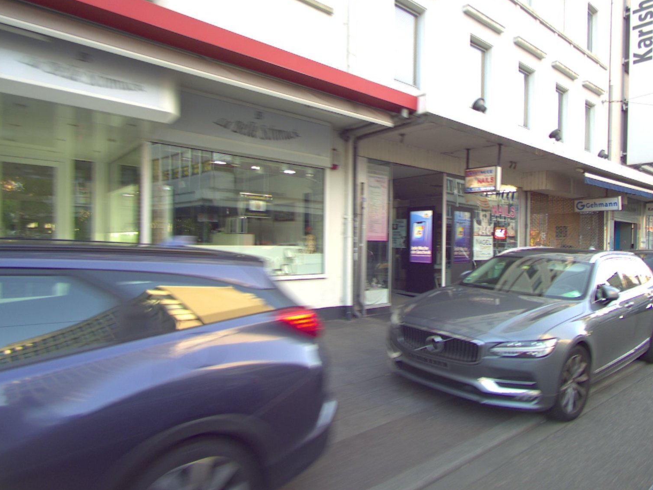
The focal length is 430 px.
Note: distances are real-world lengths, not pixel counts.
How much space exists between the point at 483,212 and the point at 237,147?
271 inches

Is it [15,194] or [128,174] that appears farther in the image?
[128,174]

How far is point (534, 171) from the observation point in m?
11.6

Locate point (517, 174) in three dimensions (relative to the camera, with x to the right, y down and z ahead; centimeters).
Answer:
(523, -185, 1153)

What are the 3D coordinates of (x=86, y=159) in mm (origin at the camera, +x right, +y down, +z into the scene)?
(-4039, -1394, 7405)

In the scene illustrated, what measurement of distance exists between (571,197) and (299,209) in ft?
35.8

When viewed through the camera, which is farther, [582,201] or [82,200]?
[582,201]

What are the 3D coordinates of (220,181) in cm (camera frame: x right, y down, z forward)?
(-261, -151, 1079)

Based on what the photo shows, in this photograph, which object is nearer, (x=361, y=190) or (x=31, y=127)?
(x=31, y=127)

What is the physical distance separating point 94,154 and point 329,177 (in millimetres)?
3822

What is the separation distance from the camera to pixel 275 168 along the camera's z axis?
775 centimetres

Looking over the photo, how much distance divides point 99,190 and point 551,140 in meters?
12.2

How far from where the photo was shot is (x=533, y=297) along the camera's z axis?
14.0 ft

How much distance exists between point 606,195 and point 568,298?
10.6 m

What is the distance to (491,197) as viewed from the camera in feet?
35.3

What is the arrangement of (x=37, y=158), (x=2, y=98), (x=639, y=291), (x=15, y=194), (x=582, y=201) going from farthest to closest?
(x=582, y=201) → (x=15, y=194) → (x=37, y=158) → (x=639, y=291) → (x=2, y=98)

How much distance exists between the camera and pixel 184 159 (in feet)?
23.6

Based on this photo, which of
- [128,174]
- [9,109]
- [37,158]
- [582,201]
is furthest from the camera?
[582,201]

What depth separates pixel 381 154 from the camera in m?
8.35

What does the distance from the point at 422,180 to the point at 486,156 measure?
187cm

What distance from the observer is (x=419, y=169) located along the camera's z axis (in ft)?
32.2

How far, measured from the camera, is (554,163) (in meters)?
10.6

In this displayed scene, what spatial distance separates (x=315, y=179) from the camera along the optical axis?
780 cm
